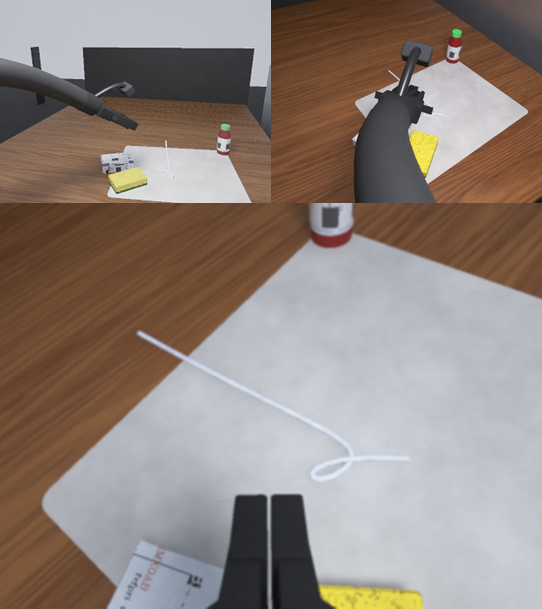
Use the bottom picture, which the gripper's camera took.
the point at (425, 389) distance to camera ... 313 mm
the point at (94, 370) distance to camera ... 364 mm
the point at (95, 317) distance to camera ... 401 mm
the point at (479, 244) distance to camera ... 394 mm
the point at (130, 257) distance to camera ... 447 mm
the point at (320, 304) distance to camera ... 374 mm
